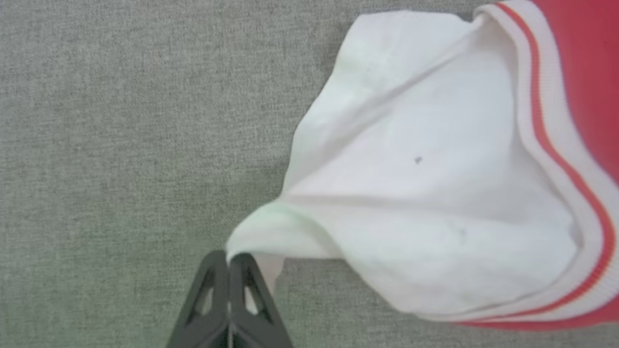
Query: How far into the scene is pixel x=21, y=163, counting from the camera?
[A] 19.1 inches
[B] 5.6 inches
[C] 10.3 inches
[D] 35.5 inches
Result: [B] 5.6 inches
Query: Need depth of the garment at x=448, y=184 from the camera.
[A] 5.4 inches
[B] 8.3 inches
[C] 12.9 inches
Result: [A] 5.4 inches
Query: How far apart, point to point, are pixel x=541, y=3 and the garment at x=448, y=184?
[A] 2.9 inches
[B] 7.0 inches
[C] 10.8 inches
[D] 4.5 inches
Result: [A] 2.9 inches
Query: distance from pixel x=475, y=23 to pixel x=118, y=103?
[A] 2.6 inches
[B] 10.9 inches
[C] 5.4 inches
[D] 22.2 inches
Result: [C] 5.4 inches
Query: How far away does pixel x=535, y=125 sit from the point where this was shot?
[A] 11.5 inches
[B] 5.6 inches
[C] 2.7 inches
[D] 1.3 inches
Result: [B] 5.6 inches
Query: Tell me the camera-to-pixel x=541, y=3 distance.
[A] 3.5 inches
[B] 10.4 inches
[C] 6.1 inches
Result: [C] 6.1 inches
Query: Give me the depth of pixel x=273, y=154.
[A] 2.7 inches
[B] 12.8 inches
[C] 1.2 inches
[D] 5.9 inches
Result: [D] 5.9 inches
